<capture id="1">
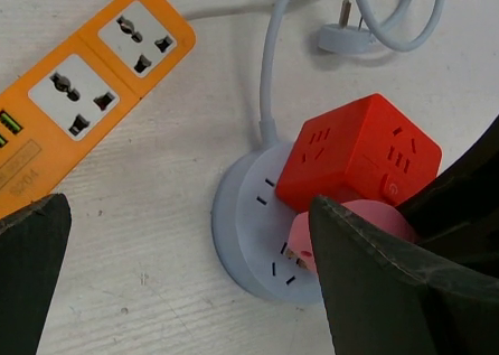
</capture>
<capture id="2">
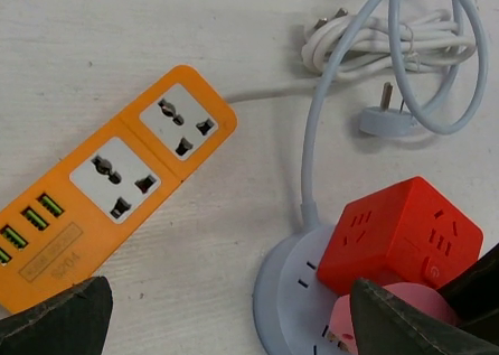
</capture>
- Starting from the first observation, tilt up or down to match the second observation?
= up
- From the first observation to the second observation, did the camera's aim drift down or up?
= up
